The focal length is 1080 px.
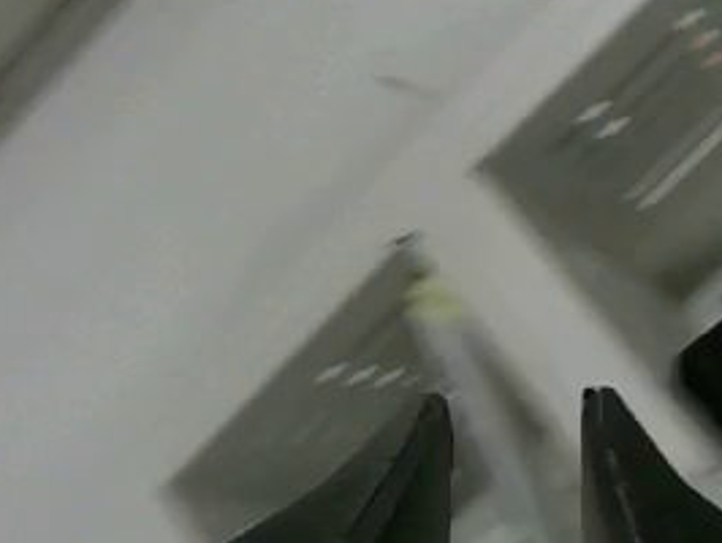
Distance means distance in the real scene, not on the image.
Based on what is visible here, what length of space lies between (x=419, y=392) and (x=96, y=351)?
0.212 m

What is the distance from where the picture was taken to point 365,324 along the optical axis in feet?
0.716

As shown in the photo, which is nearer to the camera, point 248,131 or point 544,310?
point 544,310

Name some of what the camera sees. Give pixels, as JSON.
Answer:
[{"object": "blurred pen", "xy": [503, 528]}]

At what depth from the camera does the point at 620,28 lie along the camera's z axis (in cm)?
19.0

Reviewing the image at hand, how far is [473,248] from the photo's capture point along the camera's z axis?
198 mm

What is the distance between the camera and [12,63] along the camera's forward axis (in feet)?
1.586

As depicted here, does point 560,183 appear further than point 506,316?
Yes

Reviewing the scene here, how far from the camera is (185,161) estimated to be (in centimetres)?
41.6

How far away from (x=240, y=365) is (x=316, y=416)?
0.022 m

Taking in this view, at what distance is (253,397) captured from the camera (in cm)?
22.0

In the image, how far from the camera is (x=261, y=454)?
233 mm

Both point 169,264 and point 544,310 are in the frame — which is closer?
point 544,310

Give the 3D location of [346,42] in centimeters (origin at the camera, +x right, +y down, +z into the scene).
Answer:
(-0.4, -8.1, 38.5)

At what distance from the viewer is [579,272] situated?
0.206 m

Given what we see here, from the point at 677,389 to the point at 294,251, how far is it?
21.4 centimetres

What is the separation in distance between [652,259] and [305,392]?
10.7cm

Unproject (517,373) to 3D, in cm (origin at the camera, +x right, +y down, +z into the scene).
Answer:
(2.8, 1.8, 19.1)
